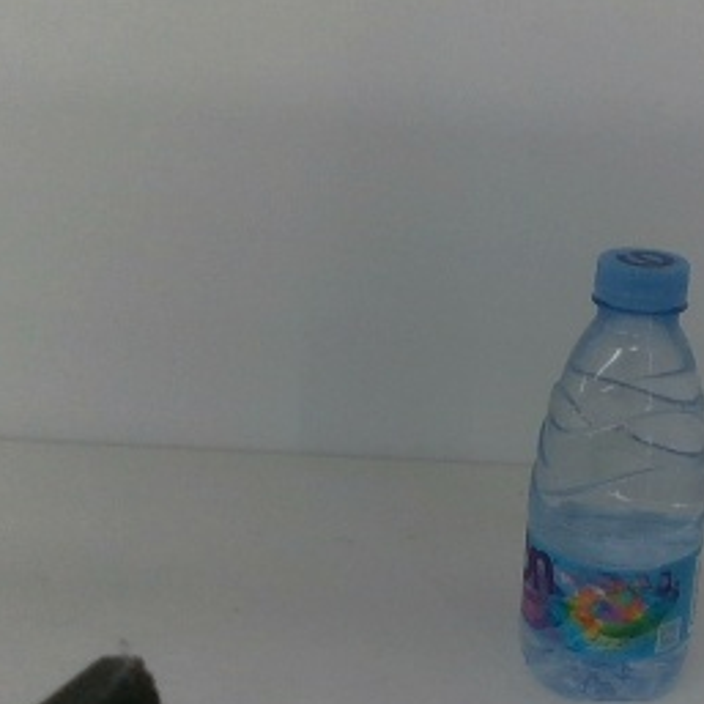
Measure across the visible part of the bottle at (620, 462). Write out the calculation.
True size ≈ 16.5 cm
Edge pixels: (603, 696), (636, 251)
Apparent size = √((636 − 603)² + (696 − 251)²) = 446 px
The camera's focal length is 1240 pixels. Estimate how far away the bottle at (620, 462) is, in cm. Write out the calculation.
Depth = focal length × true size / apparent size = 1240 × 16.5 / 446 = 45.9 cm
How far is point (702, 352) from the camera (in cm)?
64.3
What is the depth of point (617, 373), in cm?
43.0
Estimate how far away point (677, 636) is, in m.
0.46
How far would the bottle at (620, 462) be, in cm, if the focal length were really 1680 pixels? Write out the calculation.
Depth = focal length × true size / apparent size = 1680 × 16.5 / 446 = 62.2 cm
